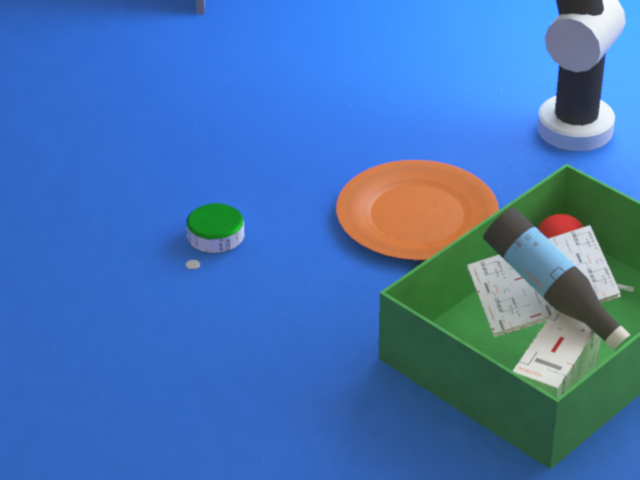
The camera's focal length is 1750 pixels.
[request] Depth reading at the can? Answer in meters. Answer in JSON.
[reply] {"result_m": 2.57}
[request] Depth reading at the bottle? Answer in meters. Answer in JSON.
[reply] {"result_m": 2.30}
[request] Depth reading at the plate? Answer in meters. Answer in JSON.
[reply] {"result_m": 2.66}
[request] Need the bottle's length. Answer in meters. Answer in JSON.
[reply] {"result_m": 0.24}
